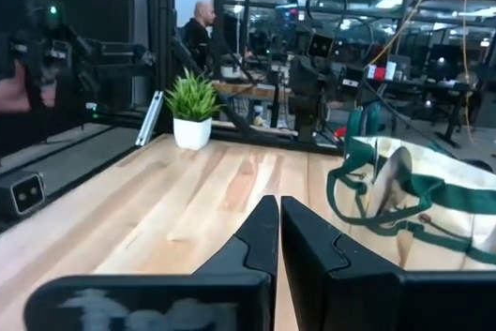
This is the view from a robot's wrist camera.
<question>Determine the physical width of the white pot. In centimeters, please. Number only.</question>
<answer>7.7</answer>
<question>Which is closer to the camera if you compare the white pot and the bag located at (441,215)?</question>
<answer>bag</answer>
<question>Report the point-to-point distance between the bag located at (441,215) and the white pot located at (191,132). In centimeters, please. Number only.</question>
<answer>52.9</answer>
